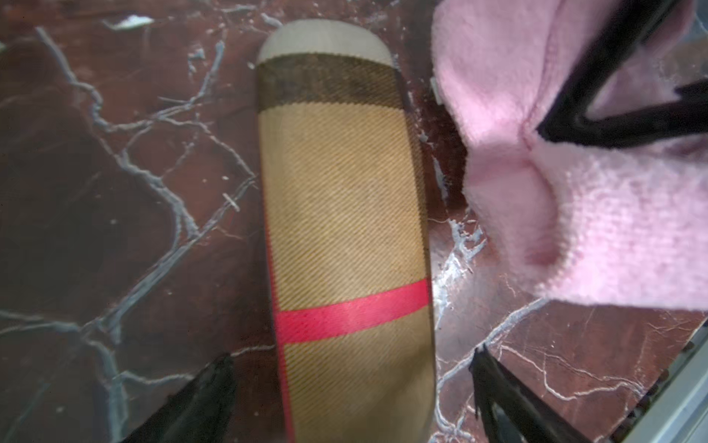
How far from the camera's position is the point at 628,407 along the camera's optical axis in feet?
0.504

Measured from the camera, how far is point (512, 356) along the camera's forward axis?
13.7cm

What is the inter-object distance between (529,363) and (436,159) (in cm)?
11.8

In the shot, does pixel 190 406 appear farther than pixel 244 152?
No

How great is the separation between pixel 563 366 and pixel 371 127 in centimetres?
16.9

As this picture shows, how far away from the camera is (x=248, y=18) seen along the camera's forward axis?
0.114 m

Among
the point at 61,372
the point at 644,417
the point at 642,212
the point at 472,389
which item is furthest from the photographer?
the point at 644,417

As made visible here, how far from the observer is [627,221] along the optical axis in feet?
0.208

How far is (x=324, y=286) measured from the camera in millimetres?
78

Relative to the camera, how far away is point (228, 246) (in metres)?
0.108

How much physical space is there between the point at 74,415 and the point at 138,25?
145 millimetres

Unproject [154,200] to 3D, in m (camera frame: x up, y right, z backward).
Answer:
(0.008, -0.082, -0.103)

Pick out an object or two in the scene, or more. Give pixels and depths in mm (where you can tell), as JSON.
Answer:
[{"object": "fluffy pink cloth", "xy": [576, 231]}, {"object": "tan plaid fabric eyeglass case", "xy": [345, 231], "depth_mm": 79}]

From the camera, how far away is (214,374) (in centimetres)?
8.1

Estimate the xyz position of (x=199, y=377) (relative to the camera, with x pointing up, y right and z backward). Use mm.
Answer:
(-46, -49, -79)

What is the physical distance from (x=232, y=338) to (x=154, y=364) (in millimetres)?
30

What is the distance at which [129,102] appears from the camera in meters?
0.102

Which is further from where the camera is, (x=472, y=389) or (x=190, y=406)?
(x=472, y=389)
